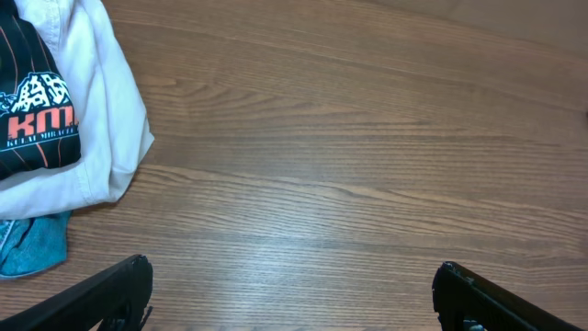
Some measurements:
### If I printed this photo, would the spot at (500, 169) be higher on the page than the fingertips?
yes

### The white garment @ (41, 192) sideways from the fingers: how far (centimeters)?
left by 21.5cm

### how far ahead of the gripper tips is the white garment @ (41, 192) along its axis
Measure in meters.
0.145m

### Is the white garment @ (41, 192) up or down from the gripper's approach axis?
down

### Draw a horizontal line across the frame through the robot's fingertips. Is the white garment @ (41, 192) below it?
no

